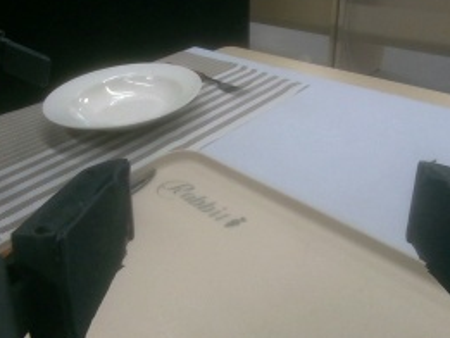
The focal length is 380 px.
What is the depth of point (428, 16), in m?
1.114
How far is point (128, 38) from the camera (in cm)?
85.7
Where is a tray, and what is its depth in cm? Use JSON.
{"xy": [259, 275], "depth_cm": 28.2}
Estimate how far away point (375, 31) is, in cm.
123.0
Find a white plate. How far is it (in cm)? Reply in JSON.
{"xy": [119, 93], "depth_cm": 56.2}
